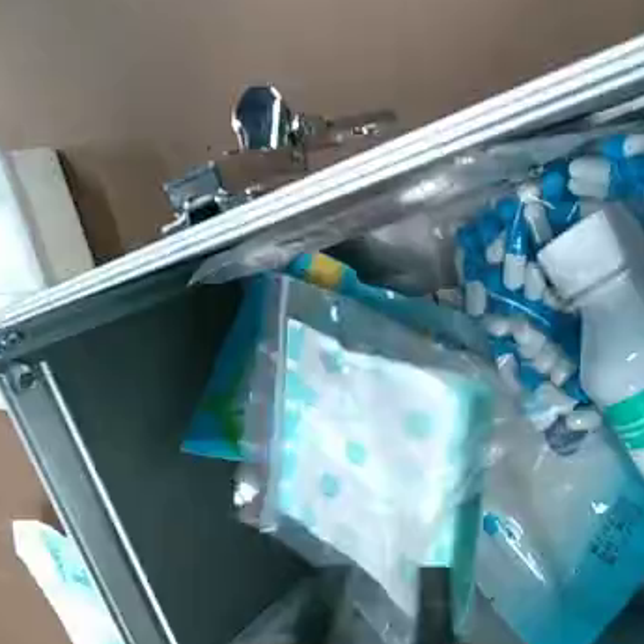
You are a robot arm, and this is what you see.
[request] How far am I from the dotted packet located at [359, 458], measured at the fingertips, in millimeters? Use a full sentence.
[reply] The dotted packet located at [359, 458] lies roughly 49 millimeters from the fingertips.
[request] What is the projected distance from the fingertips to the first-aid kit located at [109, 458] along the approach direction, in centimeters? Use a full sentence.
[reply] The forward distance from the fingertips along the gripper's pointing direction to the first-aid kit located at [109, 458] is 9.1 centimeters.
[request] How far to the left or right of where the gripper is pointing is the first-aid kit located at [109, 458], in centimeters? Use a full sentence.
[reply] Measured left/right from the fingertips, the first-aid kit located at [109, 458] sits 10.0 centimeters left.
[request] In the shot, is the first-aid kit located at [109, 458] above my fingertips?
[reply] Yes.
